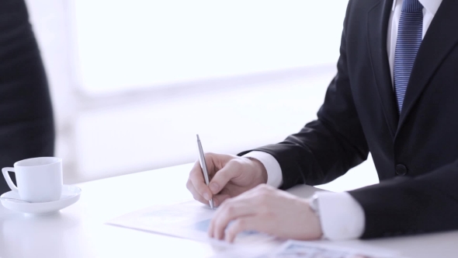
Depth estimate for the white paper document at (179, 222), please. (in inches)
56.5 in or so.
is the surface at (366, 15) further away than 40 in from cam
yep
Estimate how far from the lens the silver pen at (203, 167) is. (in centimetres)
It's about 153.5 cm away.
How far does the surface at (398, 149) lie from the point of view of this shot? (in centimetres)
165.2 cm.
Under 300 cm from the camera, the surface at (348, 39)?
yep
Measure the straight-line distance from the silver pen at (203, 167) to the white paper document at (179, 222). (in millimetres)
Around 137 mm, point to point.
